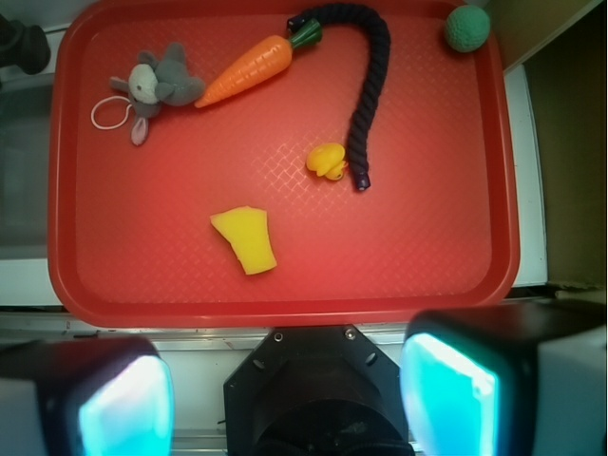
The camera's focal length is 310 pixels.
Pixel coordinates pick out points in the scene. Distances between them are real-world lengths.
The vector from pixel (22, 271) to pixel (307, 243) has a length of 0.254 m.
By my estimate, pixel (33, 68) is 0.265 m from the camera.
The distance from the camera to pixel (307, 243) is 0.271 m.
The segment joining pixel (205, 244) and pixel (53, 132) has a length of 0.163 m.
